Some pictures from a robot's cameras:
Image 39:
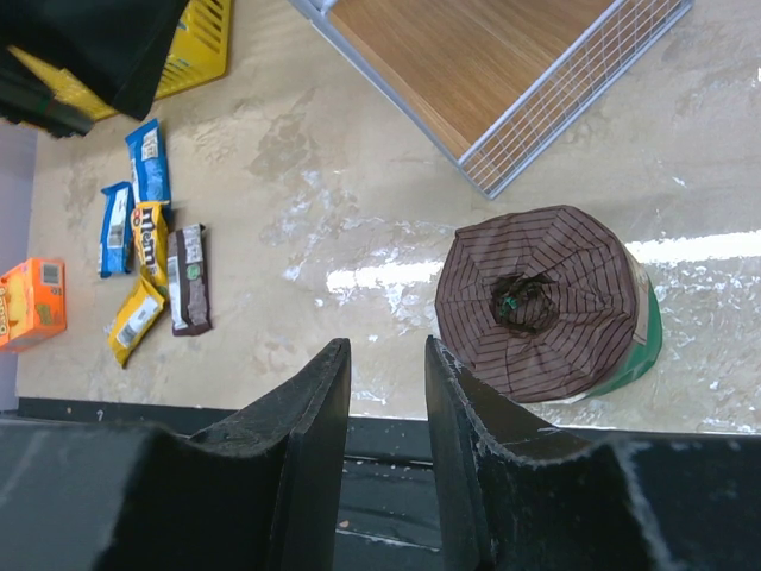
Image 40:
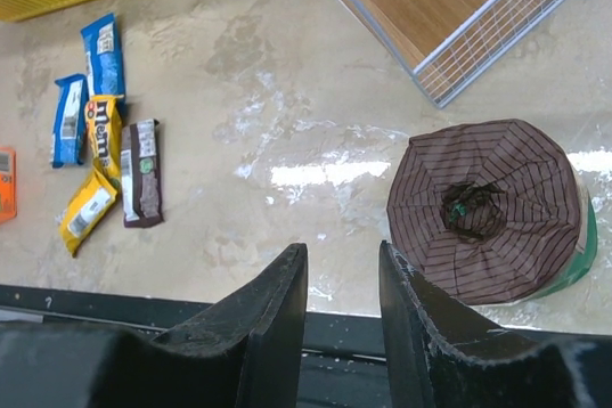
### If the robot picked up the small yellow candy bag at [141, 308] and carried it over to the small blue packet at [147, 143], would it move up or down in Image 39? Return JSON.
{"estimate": "up"}

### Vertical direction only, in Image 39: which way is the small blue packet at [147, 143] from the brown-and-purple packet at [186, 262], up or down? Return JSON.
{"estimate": "up"}

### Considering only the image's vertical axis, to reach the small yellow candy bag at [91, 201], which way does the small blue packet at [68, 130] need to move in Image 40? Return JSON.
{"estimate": "down"}

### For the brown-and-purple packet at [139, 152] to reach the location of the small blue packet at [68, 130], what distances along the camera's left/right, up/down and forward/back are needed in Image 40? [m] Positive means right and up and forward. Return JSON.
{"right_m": -0.117, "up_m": 0.034, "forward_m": 0.051}

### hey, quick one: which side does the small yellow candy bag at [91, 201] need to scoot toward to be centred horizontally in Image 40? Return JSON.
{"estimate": "right"}

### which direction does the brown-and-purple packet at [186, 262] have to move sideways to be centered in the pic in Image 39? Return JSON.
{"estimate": "right"}

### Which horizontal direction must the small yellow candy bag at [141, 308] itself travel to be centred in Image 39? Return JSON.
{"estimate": "right"}

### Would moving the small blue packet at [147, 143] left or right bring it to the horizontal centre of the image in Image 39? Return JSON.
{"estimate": "right"}

